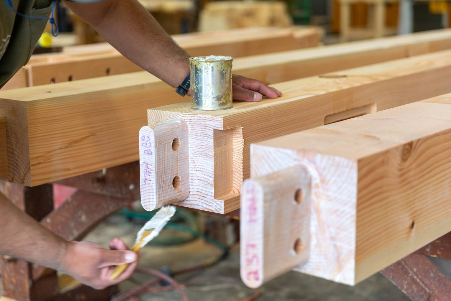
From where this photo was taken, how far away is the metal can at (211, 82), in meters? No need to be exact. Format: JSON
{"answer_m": 1.86}
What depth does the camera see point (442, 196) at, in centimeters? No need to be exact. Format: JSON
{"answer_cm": 173}
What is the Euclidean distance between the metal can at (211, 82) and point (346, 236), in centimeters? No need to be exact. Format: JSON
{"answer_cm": 52}
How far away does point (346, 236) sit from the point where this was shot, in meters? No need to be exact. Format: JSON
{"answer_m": 1.52}
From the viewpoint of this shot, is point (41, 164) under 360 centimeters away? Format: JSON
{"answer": true}
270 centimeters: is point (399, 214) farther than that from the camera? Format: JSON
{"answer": false}
